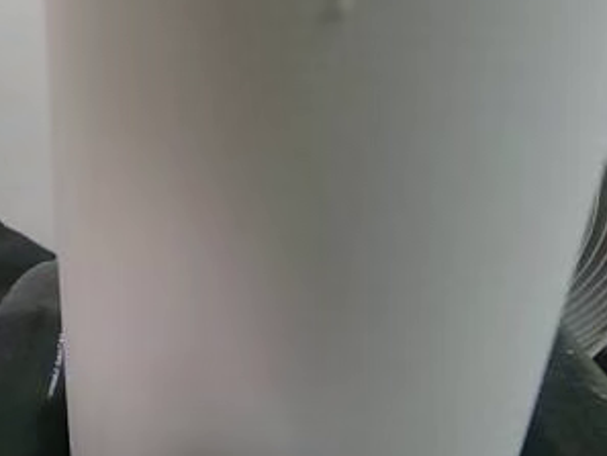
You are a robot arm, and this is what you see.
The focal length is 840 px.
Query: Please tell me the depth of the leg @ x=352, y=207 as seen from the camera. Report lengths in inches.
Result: 2.0
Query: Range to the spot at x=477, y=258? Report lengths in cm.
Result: 5.6
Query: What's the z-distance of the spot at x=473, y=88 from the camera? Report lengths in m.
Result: 0.051
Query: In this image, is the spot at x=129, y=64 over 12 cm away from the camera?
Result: no
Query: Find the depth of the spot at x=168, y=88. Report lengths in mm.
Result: 51
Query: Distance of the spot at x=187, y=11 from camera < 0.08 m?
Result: yes
